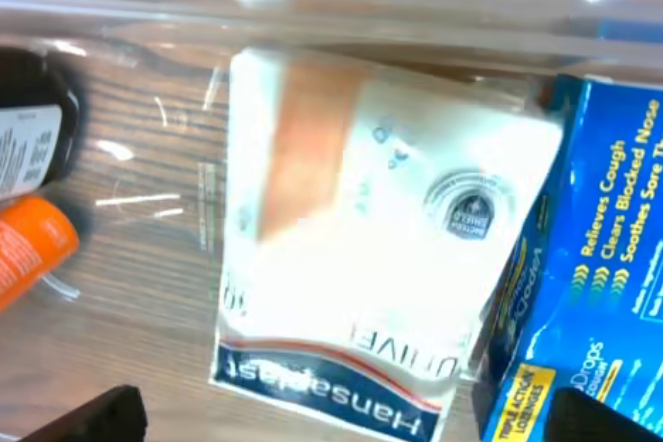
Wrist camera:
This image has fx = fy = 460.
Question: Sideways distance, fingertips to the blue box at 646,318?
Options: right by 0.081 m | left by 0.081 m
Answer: right by 0.081 m

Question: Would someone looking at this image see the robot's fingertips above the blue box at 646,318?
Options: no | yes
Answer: no

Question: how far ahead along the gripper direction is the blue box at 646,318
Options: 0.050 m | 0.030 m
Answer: 0.030 m

